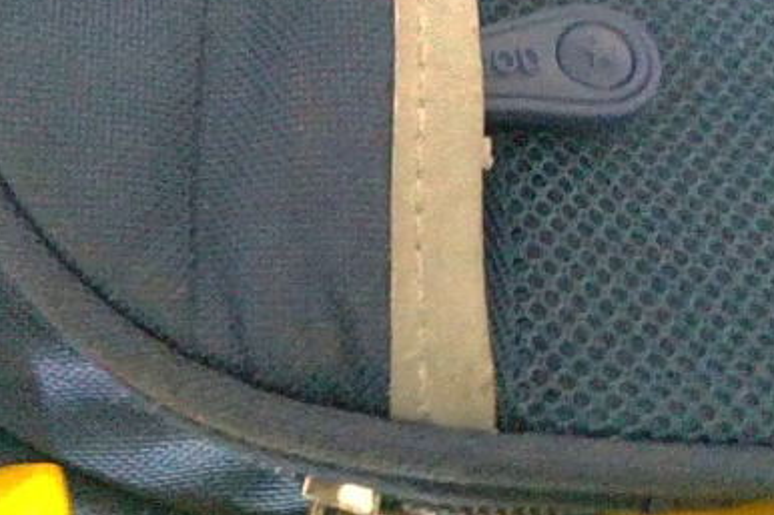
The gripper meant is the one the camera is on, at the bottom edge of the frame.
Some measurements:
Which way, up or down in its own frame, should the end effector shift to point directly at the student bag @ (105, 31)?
up

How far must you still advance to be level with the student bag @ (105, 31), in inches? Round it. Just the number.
1

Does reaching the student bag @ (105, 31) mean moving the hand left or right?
left

